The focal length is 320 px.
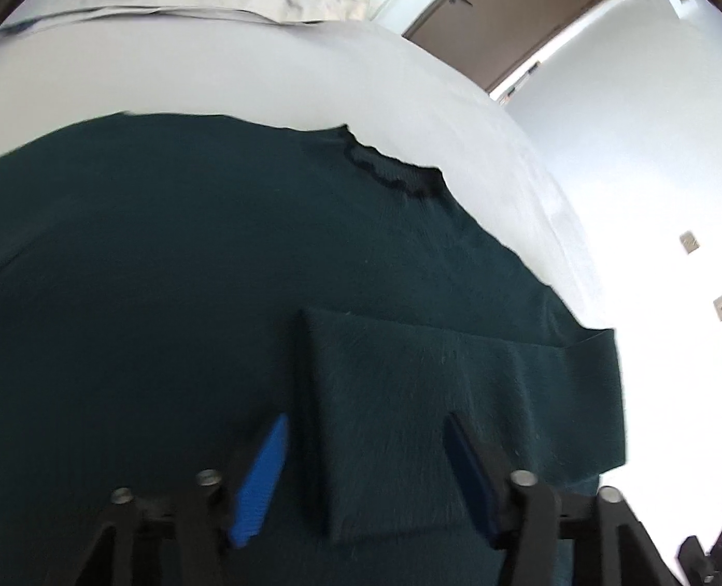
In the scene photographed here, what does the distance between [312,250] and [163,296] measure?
76 mm

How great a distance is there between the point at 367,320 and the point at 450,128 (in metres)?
0.418

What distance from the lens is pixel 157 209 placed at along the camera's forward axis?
0.396 feet

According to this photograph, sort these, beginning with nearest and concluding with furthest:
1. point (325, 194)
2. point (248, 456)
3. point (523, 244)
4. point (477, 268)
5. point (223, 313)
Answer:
point (248, 456)
point (223, 313)
point (325, 194)
point (477, 268)
point (523, 244)

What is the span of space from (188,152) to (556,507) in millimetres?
218

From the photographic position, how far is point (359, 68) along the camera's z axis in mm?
395

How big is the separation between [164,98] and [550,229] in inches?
21.73

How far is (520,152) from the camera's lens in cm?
68.0

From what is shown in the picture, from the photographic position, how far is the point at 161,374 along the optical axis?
0.092m

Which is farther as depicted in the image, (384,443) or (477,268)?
(477,268)

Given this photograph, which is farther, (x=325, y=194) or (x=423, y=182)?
(x=423, y=182)

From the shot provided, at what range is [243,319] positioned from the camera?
0.121 metres

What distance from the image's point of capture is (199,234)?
0.417 feet

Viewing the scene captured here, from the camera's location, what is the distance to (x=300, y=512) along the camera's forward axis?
0.095 m

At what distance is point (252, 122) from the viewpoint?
20.5 cm

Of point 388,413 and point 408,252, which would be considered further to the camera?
point 408,252

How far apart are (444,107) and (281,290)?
0.531m

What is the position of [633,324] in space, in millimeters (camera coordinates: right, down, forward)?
(1178, 92, 999)

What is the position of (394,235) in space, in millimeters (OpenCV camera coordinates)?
(22, -37, 203)

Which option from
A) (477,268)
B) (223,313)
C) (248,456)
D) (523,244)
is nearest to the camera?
(248,456)

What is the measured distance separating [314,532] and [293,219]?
14.6 cm

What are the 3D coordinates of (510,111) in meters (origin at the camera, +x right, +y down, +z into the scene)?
(1.194, -1.536, 2.099)

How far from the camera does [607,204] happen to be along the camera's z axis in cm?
124.1
